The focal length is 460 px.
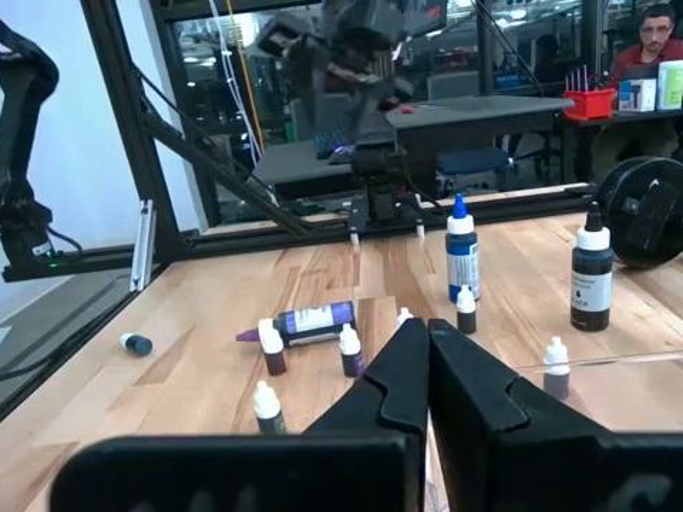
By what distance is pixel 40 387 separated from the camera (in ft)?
1.600

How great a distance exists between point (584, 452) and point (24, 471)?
44.8 cm

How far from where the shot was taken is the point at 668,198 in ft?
1.552

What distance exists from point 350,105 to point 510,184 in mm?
3145

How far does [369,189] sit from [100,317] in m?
0.421

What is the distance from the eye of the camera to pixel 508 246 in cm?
64.2

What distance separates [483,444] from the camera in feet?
0.203

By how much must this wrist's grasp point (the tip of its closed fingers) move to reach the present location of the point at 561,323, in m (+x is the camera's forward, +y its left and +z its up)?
(0.327, -0.194, -0.047)

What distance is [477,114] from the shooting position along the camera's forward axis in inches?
42.36

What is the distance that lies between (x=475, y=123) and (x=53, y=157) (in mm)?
2880

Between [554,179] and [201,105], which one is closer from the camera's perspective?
[554,179]

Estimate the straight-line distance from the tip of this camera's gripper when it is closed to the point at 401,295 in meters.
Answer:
0.448

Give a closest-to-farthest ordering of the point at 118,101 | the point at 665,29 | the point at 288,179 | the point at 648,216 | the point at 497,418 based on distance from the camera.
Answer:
1. the point at 497,418
2. the point at 648,216
3. the point at 118,101
4. the point at 288,179
5. the point at 665,29

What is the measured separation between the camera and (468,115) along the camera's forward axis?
3.499 feet

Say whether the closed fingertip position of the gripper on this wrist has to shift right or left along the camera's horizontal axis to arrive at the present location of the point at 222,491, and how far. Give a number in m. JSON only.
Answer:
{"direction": "left", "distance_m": 0.031}

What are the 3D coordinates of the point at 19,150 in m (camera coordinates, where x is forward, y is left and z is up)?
(0.784, 0.506, 0.168)

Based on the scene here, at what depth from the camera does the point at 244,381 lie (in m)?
0.436

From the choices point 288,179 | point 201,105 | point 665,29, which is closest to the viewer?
point 288,179

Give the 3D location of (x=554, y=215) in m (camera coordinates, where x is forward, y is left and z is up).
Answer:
(0.739, -0.354, 0.068)

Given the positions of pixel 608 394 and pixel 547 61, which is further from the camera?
pixel 547 61

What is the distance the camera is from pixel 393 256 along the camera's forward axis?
0.674m

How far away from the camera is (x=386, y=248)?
712mm

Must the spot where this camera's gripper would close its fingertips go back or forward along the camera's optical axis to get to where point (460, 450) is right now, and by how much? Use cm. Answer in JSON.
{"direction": "back", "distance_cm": 3.3}

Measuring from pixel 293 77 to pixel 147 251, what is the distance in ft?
1.273

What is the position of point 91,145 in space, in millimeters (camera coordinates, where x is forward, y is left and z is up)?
(3218, 1629, 726)

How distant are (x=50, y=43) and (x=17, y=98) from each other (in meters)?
2.706

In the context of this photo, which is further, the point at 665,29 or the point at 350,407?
the point at 665,29
